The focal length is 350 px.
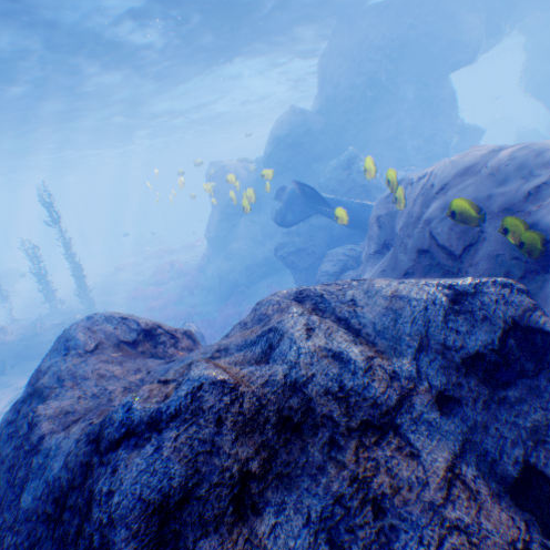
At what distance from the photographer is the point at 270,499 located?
6.34ft

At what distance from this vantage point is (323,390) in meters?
2.39

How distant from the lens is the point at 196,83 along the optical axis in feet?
84.4

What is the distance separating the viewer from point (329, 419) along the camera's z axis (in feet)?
7.46

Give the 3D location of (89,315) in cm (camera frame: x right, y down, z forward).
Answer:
(-250, 54, 464)

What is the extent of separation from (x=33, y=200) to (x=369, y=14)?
77.7 meters

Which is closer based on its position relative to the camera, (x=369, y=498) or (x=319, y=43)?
(x=369, y=498)

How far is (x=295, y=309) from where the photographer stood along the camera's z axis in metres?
3.29

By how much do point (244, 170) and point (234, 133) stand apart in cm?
3488

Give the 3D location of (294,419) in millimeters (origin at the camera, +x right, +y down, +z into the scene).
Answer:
(114, 890, 2231)

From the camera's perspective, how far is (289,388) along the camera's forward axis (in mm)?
2344

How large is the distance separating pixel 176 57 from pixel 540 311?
74.4 ft

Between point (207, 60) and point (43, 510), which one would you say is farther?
point (207, 60)

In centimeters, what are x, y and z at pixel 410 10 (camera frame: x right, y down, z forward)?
(772, -1514, 2026)

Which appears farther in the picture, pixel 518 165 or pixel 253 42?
pixel 253 42

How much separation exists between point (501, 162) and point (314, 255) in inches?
436

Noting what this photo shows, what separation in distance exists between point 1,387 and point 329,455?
49.9 ft

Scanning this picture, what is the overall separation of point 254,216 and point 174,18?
442 inches

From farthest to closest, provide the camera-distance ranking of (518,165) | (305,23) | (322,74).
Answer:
(322,74), (305,23), (518,165)

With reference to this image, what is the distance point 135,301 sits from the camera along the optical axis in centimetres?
2492

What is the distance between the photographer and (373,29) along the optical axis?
20.3 metres

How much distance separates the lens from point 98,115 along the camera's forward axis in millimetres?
26826

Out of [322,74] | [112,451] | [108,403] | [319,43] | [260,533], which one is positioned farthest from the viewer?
[319,43]
